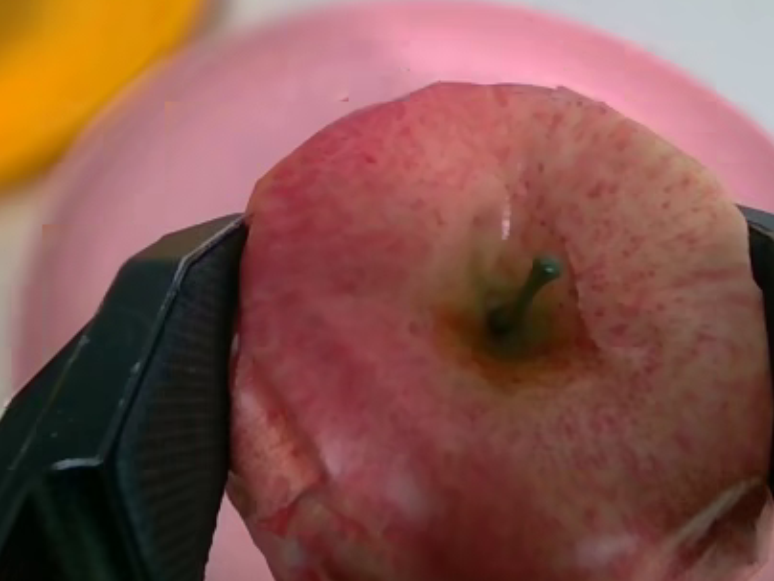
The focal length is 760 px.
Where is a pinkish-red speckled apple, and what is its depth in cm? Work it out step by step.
Pixel: (500, 386)
Edge pixels: (234, 369), (767, 369)
Span in pixels = 767 - 234 = 533 px
Physical span: about 5.5 cm
Distance = focal length * physical span / span in pixels = 760 * 5.5 / 533 = 7.8 cm
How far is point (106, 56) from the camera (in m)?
0.216
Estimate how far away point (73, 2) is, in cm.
23.2
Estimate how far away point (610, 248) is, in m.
0.084
